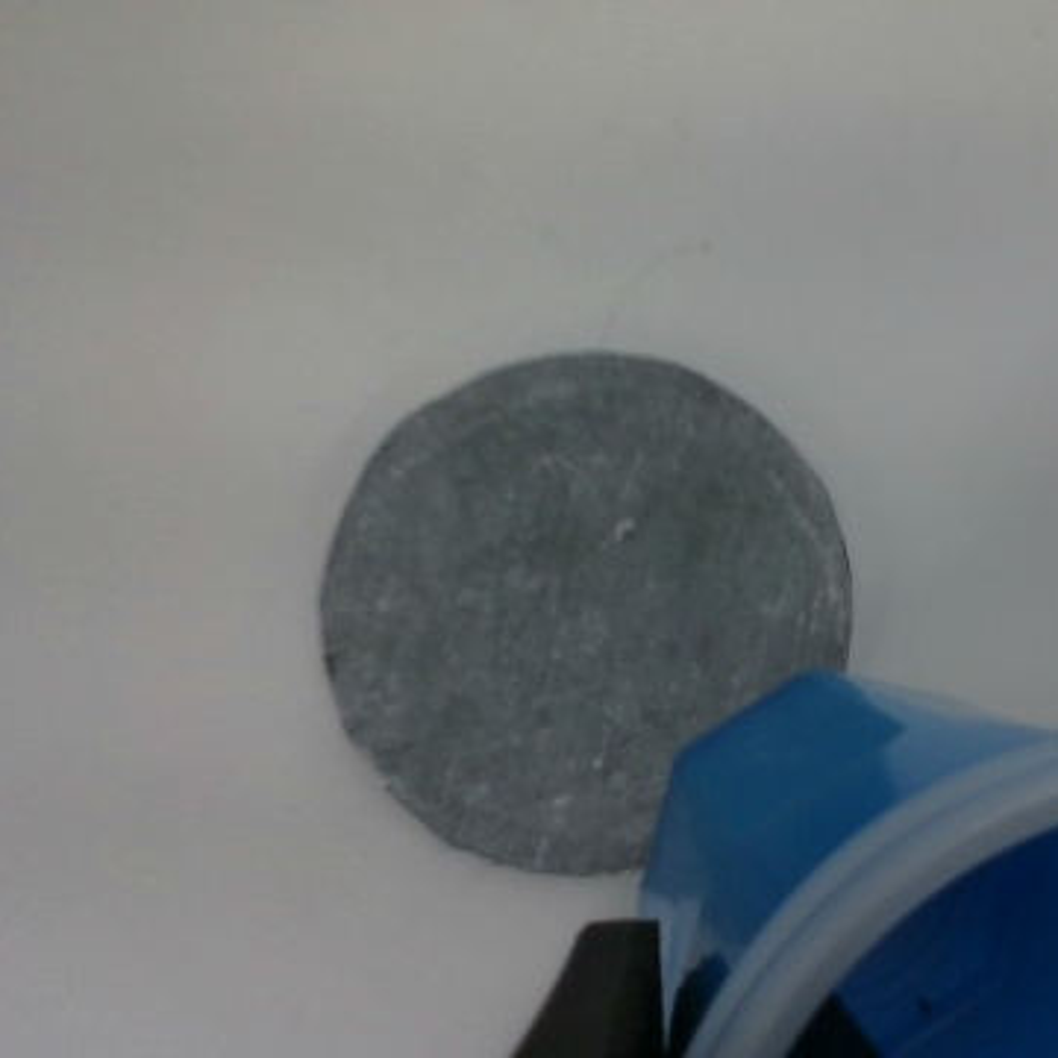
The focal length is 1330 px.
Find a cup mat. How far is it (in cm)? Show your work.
Pixel: (580, 648)
Opposite edges: (383, 777), (756, 415)
Apparent span = √((756 − 383)² + (777 − 415)²) = 520 px
Actual span ≈ 8.6 cm
Distance from the camera = focal length × actual span ÷ apparent span = 1330 × 8.6 ÷ 520 = 22.0 cm
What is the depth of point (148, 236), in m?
0.214
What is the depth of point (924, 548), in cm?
23.0
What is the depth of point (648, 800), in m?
0.221
